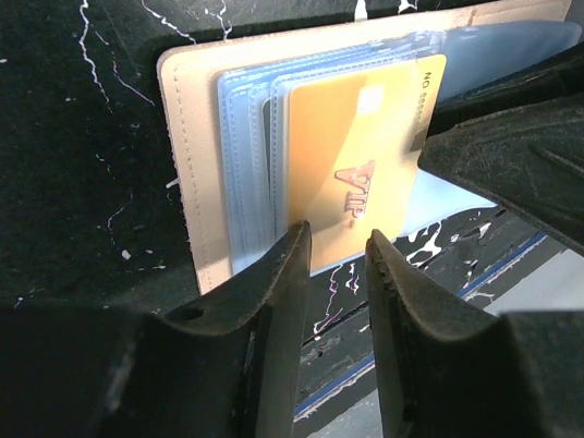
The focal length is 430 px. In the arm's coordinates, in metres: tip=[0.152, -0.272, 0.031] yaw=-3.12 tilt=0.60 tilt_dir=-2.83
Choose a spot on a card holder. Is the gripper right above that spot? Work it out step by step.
Card holder: pixel (180, 121)
Spot straight below the gripper: (326, 222)
Offset right in the picture: about -0.038 m
Offset up in the picture: about 0.053 m
Picture right, in the arm's axes = (cos(yaw), sin(yaw)) = (cos(-3.12), sin(-3.12)) = (-1.000, -0.022)
Picture up, in the arm's axes = (-sin(yaw), cos(yaw)) = (0.022, -1.000)
Move = offset right * picture right + offset up * picture up = -0.038 * (-1.000, -0.022) + 0.053 * (0.022, -1.000) = (0.039, -0.052) m
Goal = tip + move = (0.152, -0.272) + (0.039, -0.052) = (0.191, -0.324) m
Distance to move = sqrt(0.039^2 + (-0.052)^2) = 0.065 m
Lined up (within 0.02 m)? 0.065 >= 0.02, so no
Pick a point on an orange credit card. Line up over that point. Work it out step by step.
Orange credit card: pixel (349, 150)
Spot straight below the gripper: (326, 222)
Offset right in the picture: about 0.009 m
Offset up in the picture: about 0.030 m
Picture right, in the arm's axes = (cos(yaw), sin(yaw)) = (cos(-3.12), sin(-3.12)) = (-1.000, -0.022)
Picture up, in the arm's axes = (-sin(yaw), cos(yaw)) = (0.022, -1.000)
Move = offset right * picture right + offset up * picture up = 0.009 * (-1.000, -0.022) + 0.030 * (0.022, -1.000) = (-0.008, -0.030) m
Goal = tip + move = (0.152, -0.272) + (-0.008, -0.030) = (0.144, -0.302) m
Distance to move = sqrt((-0.008)^2 + (-0.030)^2) = 0.031 m
Lined up already (within 0.02 m)? 0.031 >= 0.02, so no
